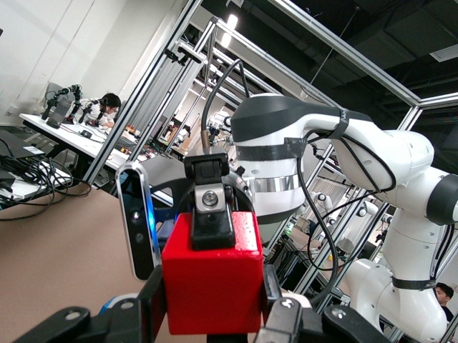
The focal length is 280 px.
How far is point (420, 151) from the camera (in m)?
0.486
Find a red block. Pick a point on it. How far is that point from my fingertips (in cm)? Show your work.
Where the fingertips would meet: pixel (213, 279), depth ≈ 16.4 cm
Red block: pixel (213, 286), depth ≈ 13.1 cm
Ahead = object depth - fingertip depth = 13.1 - 16.4 = -3.3 cm
Right of the fingertips ≈ 0.2 cm
Down from the fingertips ≈ -0.9 cm
Distance = √(ahead² + right² + down²) = √((-3.3)² + 0.2² + (-0.9)²) = 3.4 cm
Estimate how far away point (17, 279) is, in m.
0.592
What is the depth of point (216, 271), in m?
0.129
